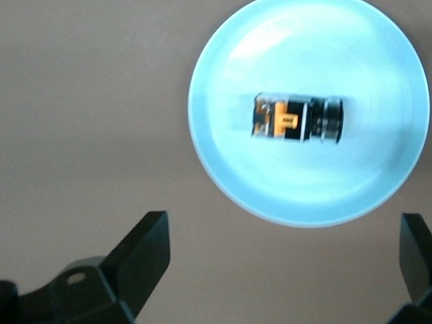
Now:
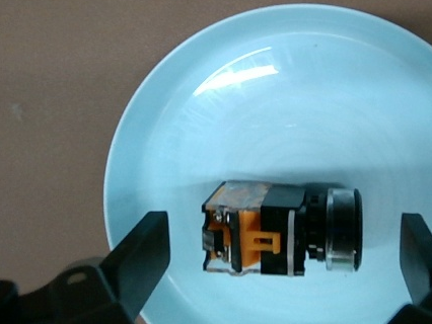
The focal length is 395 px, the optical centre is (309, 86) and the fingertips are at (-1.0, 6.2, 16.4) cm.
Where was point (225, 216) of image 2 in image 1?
[267, 105]
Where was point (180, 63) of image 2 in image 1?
[241, 18]
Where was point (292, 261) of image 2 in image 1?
[303, 132]
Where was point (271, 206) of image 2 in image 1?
[294, 100]
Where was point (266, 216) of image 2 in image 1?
[291, 106]
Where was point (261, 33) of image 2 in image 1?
[292, 4]
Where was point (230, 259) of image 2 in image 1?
[267, 130]
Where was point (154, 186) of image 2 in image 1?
[218, 93]
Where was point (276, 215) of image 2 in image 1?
[296, 105]
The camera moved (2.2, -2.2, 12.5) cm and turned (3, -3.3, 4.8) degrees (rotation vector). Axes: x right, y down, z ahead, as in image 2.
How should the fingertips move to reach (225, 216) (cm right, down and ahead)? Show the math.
Same point in image 1: (267, 105)
Lens distortion: small
Corrected for the turn = (267, 105) rotated by (-3, 3.3, -4.8) degrees = (292, 128)
Shift in y = 128 - 216 = -88 px
Pixels from centre = 128 - 86 = 42 px
Depth = (focal length × move down - pixels from centre × move ahead) / shift = (395 × (-2.2) - 42 × 12.5) / (-88) = (-869 - 525) / (-88) = -1394 / (-88) = 15.8 cm
Right of the camera = (x - centre x) × depth / focal length = (225 - 309) × 15.8 / 395 = -3.4 cm
Down from the camera = (y - centre y) × depth / focal length = (216 - 86) × 15.8 / 395 = 5.2 cm
From the fingertips = (right, down, depth) - fingertips = (-3.4, 5.2, 15.8) - (-1.0, 6.2, 16.4) = (-2.4, -1.0, -0.6) cm
Between the fingers? maybe
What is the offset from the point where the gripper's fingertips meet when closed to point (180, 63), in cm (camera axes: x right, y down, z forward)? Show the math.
Same point in image 1: (241, 18)
Lens distortion: small
Corrected for the turn = (241, 18) rotated by (-3, 3.3, -4.8) degrees = (260, 44)
Shift in x = 260 - 180 = 80 px
Pixels from centre = 260 - 309 = -49 px
Depth = (focal length × move right - pixels from centre × move ahead) / shift = (395 × 2.2 - (-49) × 12.5) / 80 = (869 - (-612.5)) / 80 = 1481.5 / 80 = 18.5 cm
Right of the camera = (x - centre x) × depth / focal length = (180 - 309) × 18.5 / 395 = -6.0 cm
Down from the camera = (y - centre y) × depth / focal length = (63 - 86) × 18.5 / 395 = -1.1 cm
From the fingertips = (right, down, depth) - fingertips = (-6.0, -1.1, 18.5) - (-1.0, 6.2, 16.4) = (-5.0, -7.3, 2.1) cm
Between the fingers? no
